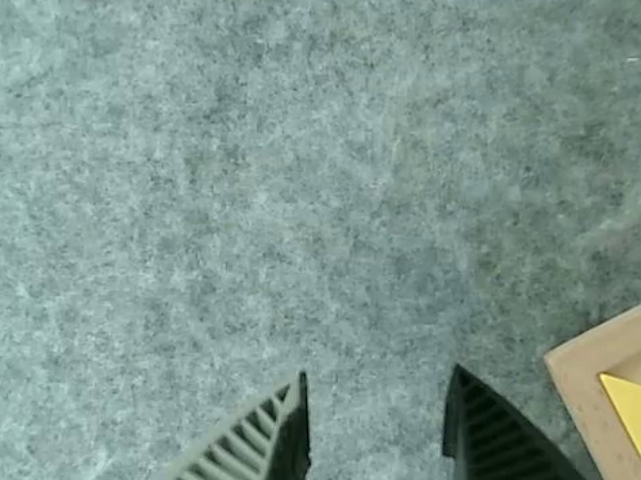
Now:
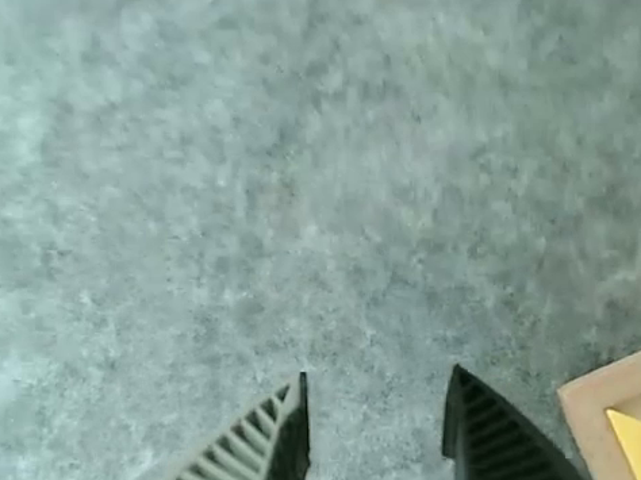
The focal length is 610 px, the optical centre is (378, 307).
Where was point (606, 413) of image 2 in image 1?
[599, 378]
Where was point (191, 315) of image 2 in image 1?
[139, 301]
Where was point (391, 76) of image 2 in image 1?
[339, 24]
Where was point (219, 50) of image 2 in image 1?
[146, 9]
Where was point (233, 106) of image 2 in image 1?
[165, 70]
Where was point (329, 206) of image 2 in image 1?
[279, 170]
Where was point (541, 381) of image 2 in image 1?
[526, 347]
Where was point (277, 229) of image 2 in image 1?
[224, 201]
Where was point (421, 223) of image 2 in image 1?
[382, 182]
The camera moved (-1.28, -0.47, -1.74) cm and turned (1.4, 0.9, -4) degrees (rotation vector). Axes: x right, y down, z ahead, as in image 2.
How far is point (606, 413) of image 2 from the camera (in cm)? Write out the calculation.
In image 1: (599, 378)
Lens distortion: small
With the camera's turn undone = (599, 378) rotated by (-1.4, -0.9, 4) degrees = (583, 408)
Shift in x = 583 − 606 = -23 px
Pixels from centre = 583 − 378 = 205 px
Depth = (focal length × move right − pixels from centre × move ahead) / shift = (610 × (-1.28) − 205 × (-1.74)) / (-23) = (-780.8 − (-356.7)) / (-23) = -424.1 / (-23) = 18.4 cm
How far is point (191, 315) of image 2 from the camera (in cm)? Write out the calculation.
In image 1: (139, 301)
Lens distortion: small
With the camera's turn undone = (139, 301) rotated by (-1.4, -0.9, 4) degrees = (128, 299)
Shift in x = 128 − 191 = -63 px
Pixels from centre = 128 − 378 = -250 px
Depth = (focal length × move right − pixels from centre × move ahead) / shift = (610 × (-1.28) − (-250) × (-1.74)) / (-63) = (-780.8 − 435) / (-63) = -1215.8 / (-63) = 19.3 cm
